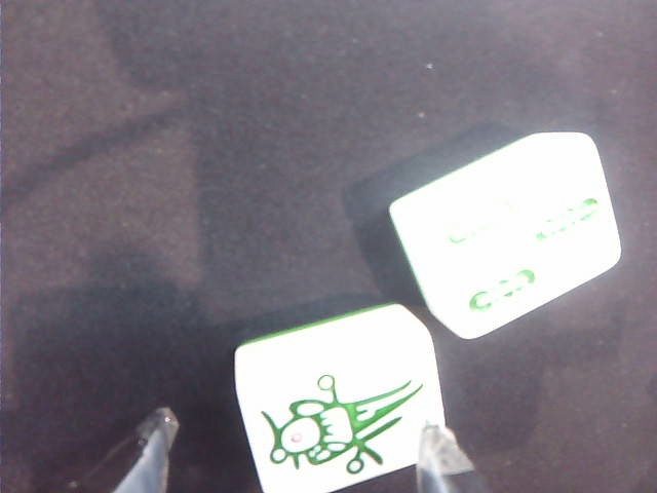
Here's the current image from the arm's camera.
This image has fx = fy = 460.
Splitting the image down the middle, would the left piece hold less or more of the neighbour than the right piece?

less

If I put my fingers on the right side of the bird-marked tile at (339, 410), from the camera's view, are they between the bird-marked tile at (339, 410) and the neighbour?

yes

